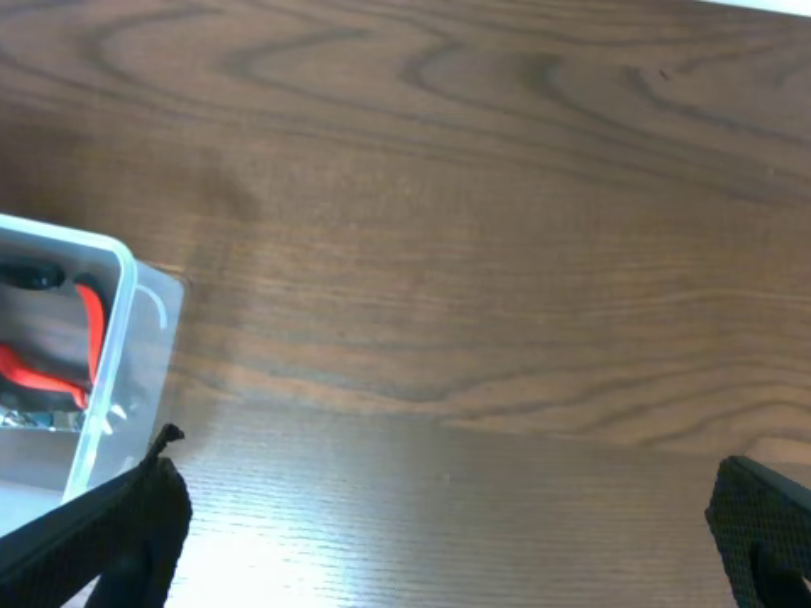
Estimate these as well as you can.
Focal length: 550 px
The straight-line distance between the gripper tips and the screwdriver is 0.397 m.
